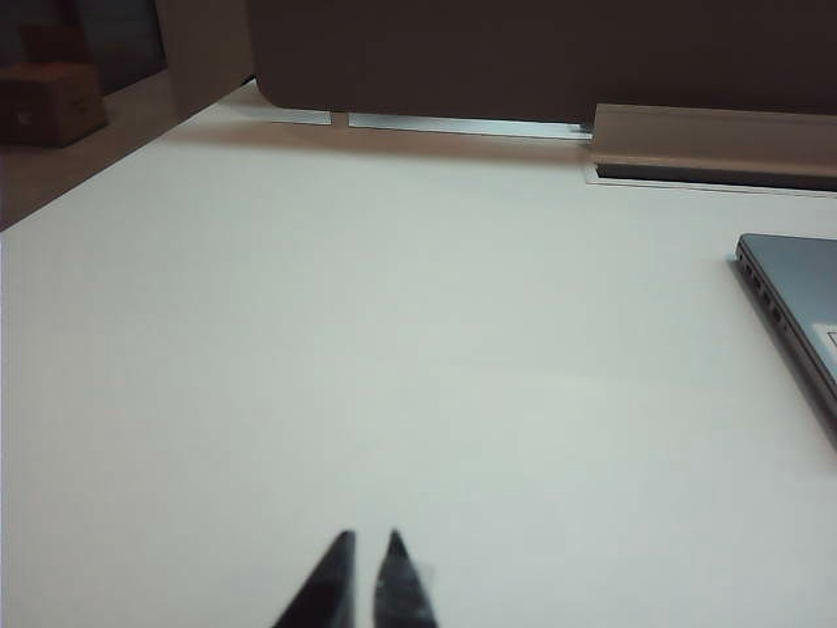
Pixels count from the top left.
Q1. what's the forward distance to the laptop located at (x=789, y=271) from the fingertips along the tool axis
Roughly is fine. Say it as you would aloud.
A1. three hundred twenty-two millimetres

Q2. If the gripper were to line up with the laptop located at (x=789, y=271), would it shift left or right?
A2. right

